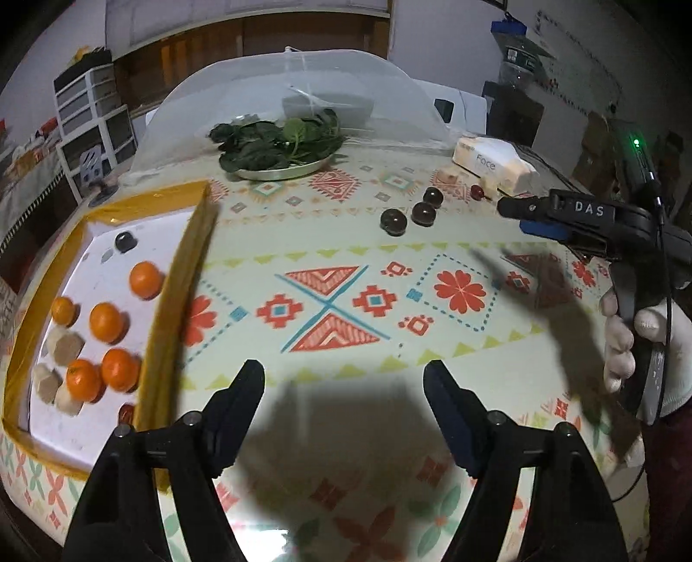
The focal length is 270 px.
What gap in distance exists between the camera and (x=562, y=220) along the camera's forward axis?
0.421ft

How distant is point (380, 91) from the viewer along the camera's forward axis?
425mm

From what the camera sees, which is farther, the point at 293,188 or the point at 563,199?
the point at 293,188

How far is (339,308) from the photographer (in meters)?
0.215

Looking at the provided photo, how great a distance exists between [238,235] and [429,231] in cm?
21.2

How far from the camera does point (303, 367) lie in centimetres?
18.1

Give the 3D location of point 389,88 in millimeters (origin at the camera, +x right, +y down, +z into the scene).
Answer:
(93, -414, 416)

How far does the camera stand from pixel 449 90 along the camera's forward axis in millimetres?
763

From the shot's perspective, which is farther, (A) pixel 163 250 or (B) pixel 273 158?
(B) pixel 273 158

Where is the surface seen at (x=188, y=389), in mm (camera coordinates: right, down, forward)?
(-113, 70, 160)

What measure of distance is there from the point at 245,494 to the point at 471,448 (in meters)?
0.140

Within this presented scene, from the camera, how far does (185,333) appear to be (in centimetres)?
18.9

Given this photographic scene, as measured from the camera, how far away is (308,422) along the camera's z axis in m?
0.157

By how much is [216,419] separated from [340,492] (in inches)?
4.29

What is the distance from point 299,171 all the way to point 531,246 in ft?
1.112

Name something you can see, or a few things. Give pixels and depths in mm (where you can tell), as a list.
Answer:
- mesh food cover (295, 87)
- yellow-rimmed tray (185, 285): 197 mm
- tissue pack (492, 163): 366 mm
- small red fruit (477, 190): 343 mm
- dark plum (124, 241): 234 mm
- brownish fruit (126, 412)

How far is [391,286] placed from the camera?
0.765 ft

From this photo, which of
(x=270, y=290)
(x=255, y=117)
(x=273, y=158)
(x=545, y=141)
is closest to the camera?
(x=270, y=290)
